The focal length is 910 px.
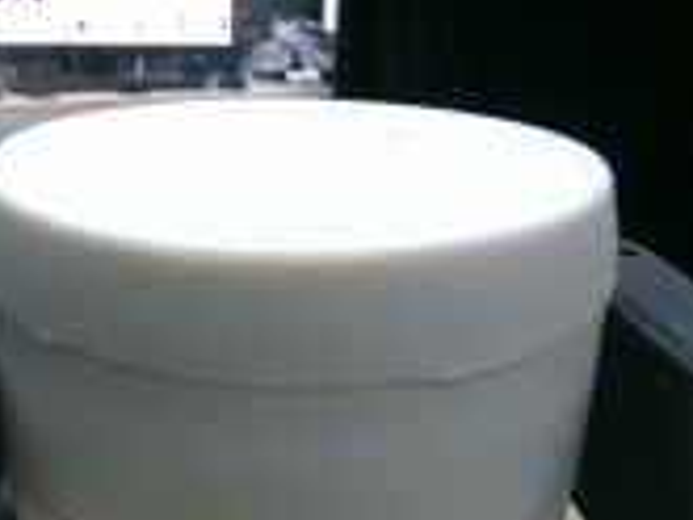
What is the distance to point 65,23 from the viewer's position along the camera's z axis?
1931 millimetres

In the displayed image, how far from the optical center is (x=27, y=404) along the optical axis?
0.074m

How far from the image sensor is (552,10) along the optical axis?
1.378m

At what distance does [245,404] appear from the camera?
2.56 inches

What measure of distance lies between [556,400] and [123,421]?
35mm

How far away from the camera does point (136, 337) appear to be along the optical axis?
65 millimetres

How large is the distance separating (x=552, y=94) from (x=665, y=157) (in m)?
0.209

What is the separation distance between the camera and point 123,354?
0.215 feet

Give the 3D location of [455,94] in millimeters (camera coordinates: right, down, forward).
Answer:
(167, -264, 1483)

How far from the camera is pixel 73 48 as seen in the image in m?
1.961

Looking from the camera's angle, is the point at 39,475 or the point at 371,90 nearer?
the point at 39,475

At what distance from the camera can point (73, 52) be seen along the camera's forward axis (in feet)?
6.451

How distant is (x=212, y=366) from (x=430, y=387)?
0.016 meters

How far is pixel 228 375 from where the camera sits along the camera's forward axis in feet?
0.211

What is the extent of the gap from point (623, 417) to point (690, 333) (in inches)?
0.40

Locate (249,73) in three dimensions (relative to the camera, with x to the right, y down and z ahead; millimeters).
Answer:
(-223, -426, 2055)

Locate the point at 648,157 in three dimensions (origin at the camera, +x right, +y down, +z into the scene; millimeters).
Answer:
(388, -136, 1267)
